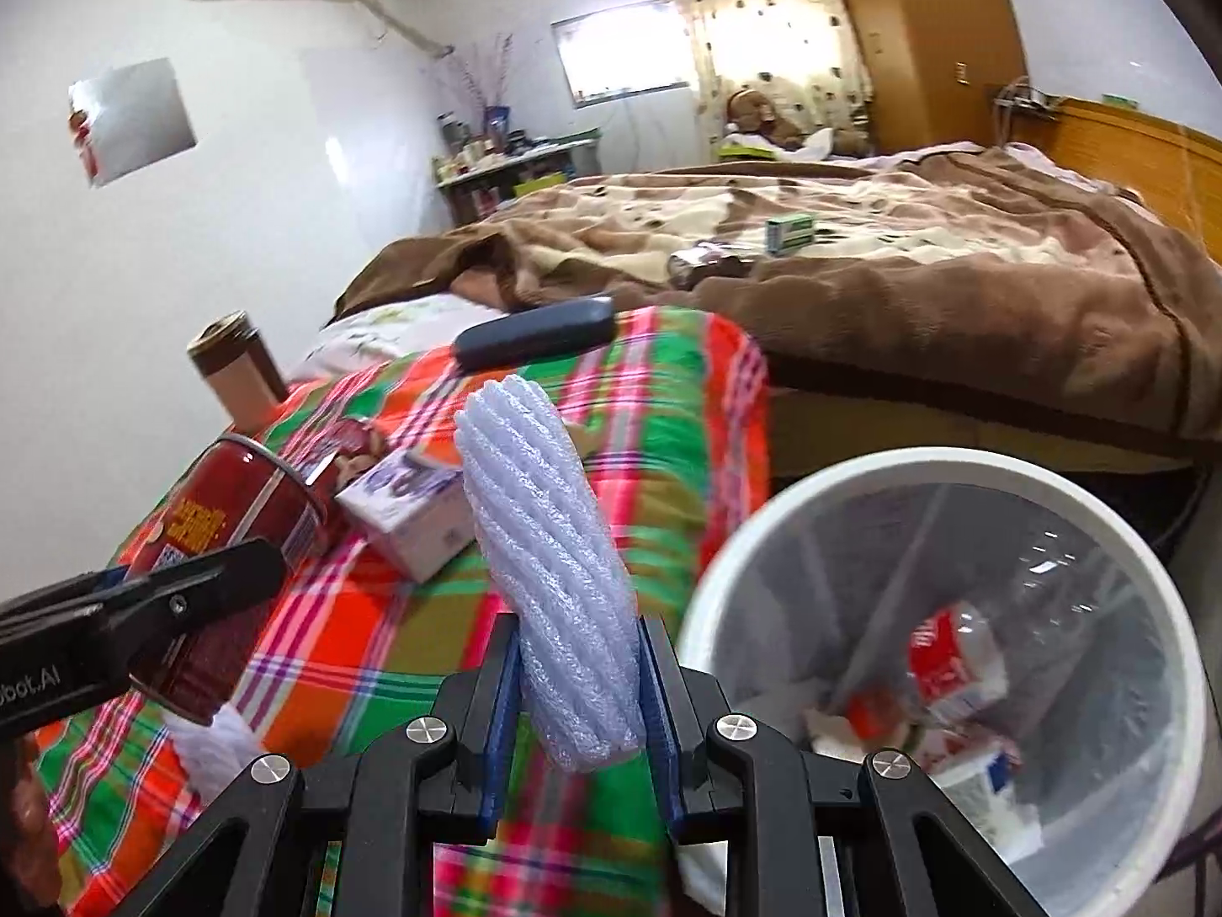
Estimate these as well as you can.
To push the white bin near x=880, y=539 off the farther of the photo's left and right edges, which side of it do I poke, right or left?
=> Right.
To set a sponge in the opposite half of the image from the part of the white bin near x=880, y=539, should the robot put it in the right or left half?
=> Left.
